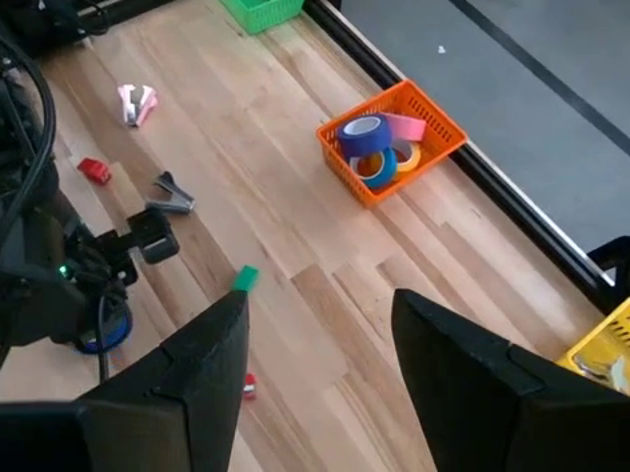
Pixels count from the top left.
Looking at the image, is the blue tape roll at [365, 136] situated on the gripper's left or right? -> right
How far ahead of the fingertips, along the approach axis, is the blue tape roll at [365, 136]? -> about 15.7 inches
